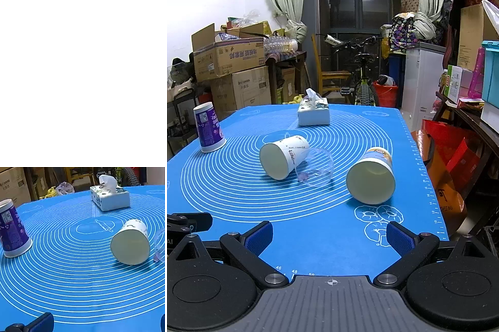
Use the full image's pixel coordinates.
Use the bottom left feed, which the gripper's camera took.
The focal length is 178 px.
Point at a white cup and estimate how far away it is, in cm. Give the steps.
Location: (130, 242)
Edges: (110, 246), (148, 239)
Size in pixels = sqrt((148 - 110)**2 + (246 - 239)**2) = 39 px
Actual size ~ 6.6 cm
Distance = focal length * actual size / size in pixels = 178 * 6.6 / 39 = 30.1 cm
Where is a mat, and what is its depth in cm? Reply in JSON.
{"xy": [84, 284], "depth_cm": 29.3}
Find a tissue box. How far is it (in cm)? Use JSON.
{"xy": [110, 197], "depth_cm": 47.7}
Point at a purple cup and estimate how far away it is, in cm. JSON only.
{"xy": [11, 229], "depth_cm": 34.1}
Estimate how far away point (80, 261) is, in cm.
33.7
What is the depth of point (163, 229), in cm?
39.8
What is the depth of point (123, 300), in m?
0.260
